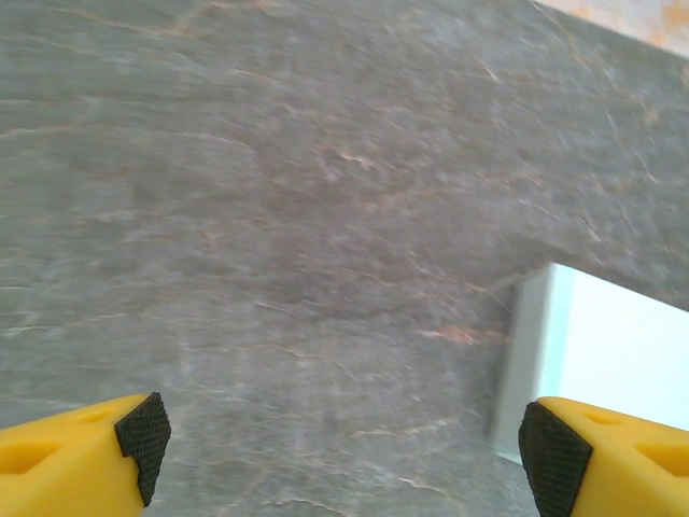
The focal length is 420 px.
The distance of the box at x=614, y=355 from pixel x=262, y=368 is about 181 millimetres.
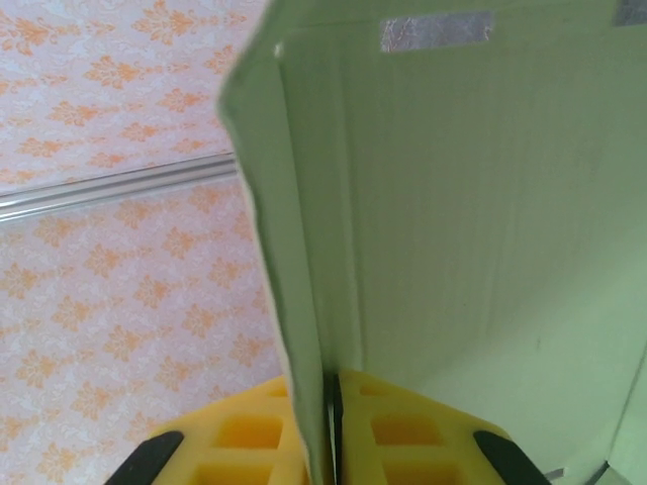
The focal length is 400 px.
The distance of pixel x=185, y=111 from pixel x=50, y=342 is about 423 millimetres.
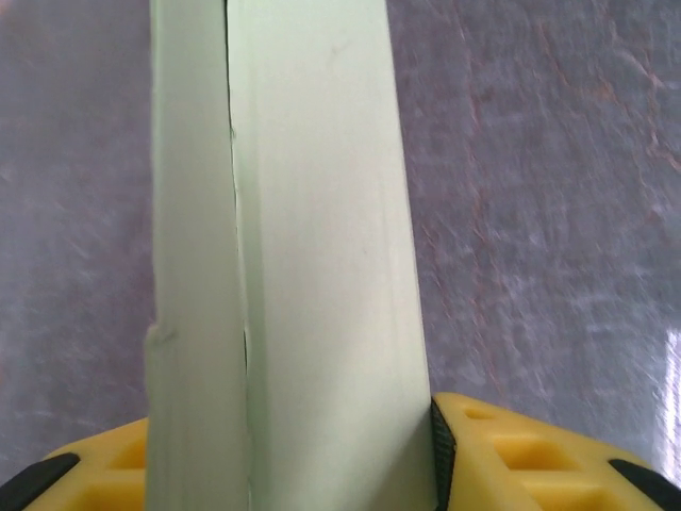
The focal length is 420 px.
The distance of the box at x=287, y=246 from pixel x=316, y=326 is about 16 millimetres.
